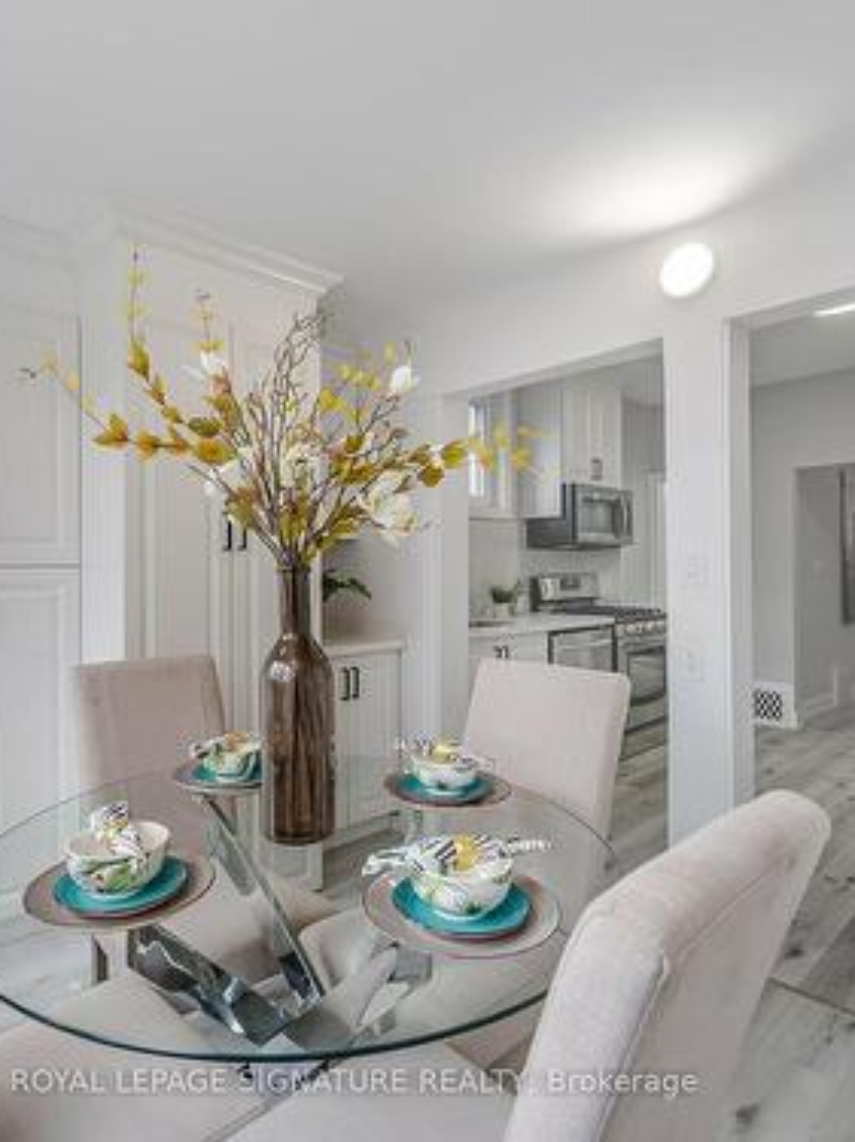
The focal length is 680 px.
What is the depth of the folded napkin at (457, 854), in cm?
105.5
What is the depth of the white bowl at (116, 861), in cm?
107.3
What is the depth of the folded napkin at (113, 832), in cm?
112.7
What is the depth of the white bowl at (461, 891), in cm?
99.4
